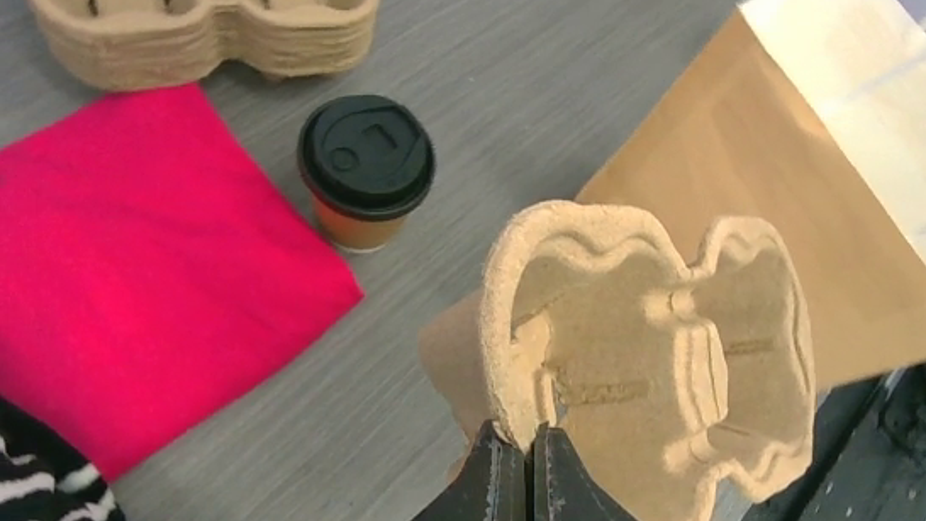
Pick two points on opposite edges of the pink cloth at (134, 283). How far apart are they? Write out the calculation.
Real span ≈ 21.6 cm
Edges: (17, 142), (231, 399)
Apparent span = √((231 − 17)² + (399 − 142)²) = 334 px
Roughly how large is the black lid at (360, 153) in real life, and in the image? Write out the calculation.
Real span ≈ 8.6 cm
Edges: (302, 132), (431, 178)
Apparent span = √((431 − 302)² + (178 − 132)²) = 137 px
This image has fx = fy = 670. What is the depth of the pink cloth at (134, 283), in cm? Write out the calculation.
Distance = focal length × real span / apparent span = 670 × 21.6 / 334 = 43.3 cm
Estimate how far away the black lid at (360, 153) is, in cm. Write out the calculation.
Distance = focal length × real span / apparent span = 670 × 8.6 / 137 = 42.1 cm
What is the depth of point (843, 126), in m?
0.331
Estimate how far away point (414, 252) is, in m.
0.527
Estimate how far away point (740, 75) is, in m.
0.347
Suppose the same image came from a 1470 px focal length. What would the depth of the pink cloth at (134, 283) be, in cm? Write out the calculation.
Distance = focal length × real span / apparent span = 1470 × 21.6 / 334 = 95.1 cm
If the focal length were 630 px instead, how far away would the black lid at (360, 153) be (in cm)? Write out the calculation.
Distance = focal length × real span / apparent span = 630 × 8.6 / 137 = 39.5 cm
